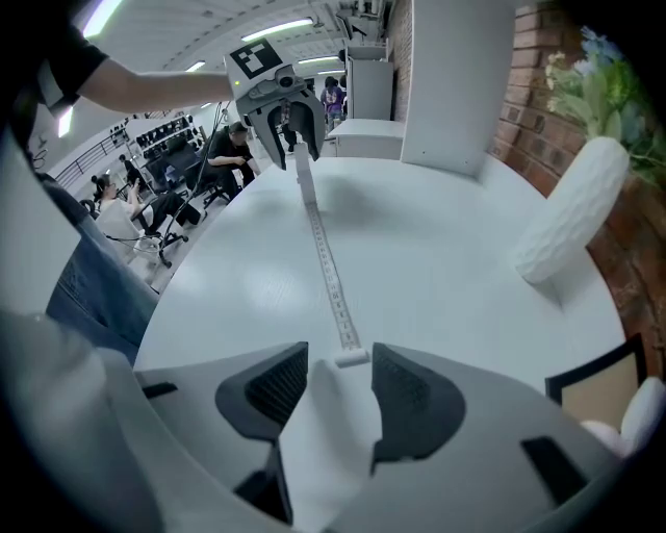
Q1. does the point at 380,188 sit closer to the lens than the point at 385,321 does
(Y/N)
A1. N.

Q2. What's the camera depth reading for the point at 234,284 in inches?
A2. Depth: 6.2 in.

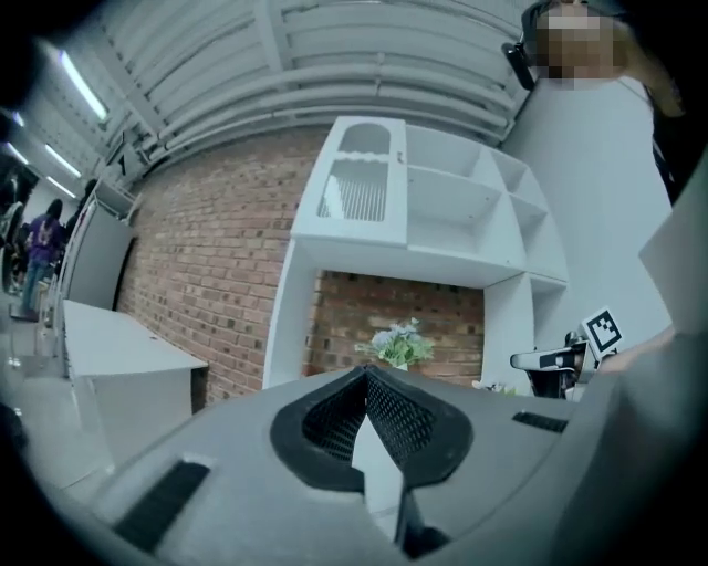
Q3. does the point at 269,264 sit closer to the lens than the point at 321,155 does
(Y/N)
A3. N.

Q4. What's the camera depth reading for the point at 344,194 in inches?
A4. Depth: 17.7 in.

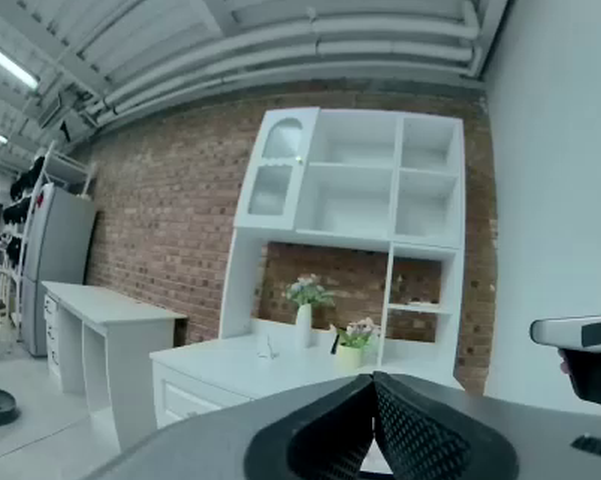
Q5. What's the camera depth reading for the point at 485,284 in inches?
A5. Depth: 35.1 in.

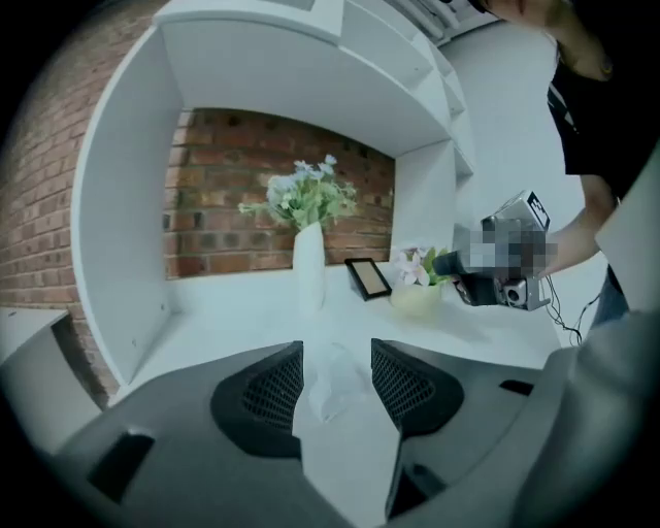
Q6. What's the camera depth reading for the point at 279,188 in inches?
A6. Depth: 10.3 in.

